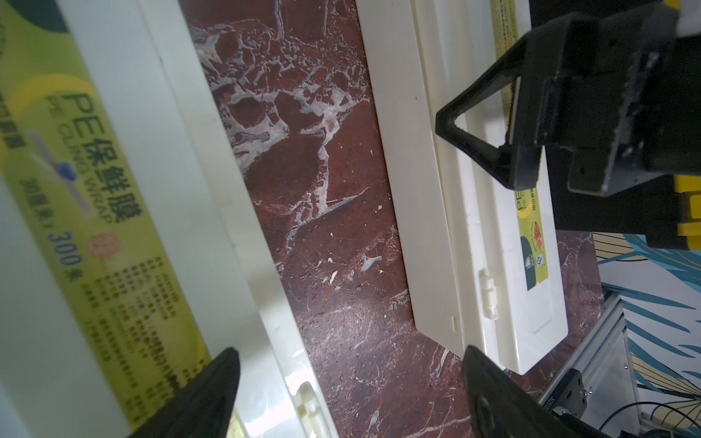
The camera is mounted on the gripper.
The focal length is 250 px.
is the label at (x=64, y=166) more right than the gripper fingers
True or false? False.
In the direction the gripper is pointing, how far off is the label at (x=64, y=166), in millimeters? Roughly 17 millimeters.
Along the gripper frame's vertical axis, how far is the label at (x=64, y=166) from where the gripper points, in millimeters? Up: 66 millimeters.
